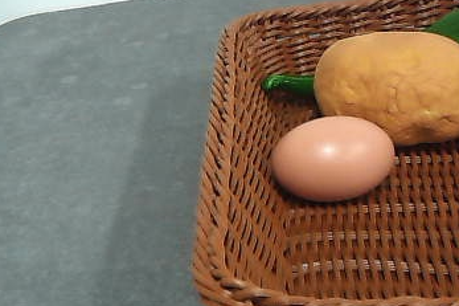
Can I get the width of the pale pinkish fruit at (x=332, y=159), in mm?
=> 60 mm
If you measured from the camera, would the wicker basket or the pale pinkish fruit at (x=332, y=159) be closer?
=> the wicker basket
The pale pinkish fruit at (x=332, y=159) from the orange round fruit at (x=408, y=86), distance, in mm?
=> 59 mm
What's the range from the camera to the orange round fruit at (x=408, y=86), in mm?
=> 307 mm
